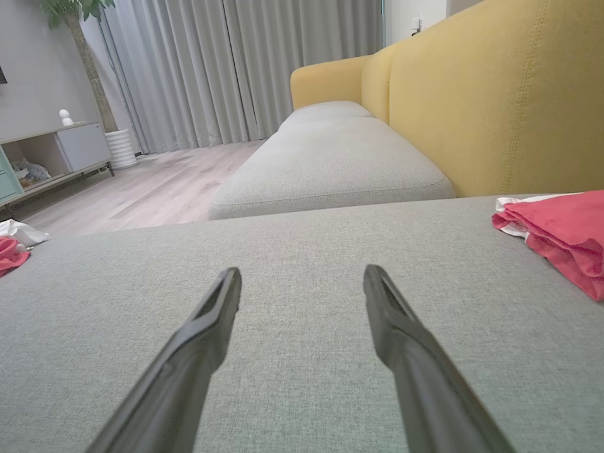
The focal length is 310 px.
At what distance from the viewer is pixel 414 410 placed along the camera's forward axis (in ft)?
0.211

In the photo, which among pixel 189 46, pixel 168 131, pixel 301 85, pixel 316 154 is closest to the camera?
pixel 316 154

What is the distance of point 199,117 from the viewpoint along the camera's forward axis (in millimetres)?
3737

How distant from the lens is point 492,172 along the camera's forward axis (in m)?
0.591

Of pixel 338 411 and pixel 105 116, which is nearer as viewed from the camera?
pixel 338 411

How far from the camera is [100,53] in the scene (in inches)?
134.72

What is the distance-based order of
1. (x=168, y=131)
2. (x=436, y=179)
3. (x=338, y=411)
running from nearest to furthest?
(x=338, y=411) < (x=436, y=179) < (x=168, y=131)

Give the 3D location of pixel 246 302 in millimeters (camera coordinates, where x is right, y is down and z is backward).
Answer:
(-48, 66, -264)

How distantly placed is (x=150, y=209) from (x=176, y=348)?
199.3 centimetres

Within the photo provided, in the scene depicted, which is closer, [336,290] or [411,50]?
[336,290]

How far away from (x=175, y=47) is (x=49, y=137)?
1.787 m

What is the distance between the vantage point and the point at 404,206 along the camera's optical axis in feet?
1.461

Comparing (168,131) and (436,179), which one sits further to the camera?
(168,131)

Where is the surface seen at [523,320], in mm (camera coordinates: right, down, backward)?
(157, 67, -214)

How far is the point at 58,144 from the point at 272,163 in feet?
7.819

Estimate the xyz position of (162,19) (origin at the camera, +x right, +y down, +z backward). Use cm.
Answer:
(-148.2, -218.8, -337.0)

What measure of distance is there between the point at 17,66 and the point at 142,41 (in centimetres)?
137.2

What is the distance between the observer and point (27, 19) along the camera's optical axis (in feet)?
8.400

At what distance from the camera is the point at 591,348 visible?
0.618ft

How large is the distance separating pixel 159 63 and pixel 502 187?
155.48 inches

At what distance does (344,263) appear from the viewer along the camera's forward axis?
0.299m

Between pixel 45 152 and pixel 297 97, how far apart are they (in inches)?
83.66

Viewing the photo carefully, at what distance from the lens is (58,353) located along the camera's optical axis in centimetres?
23.9
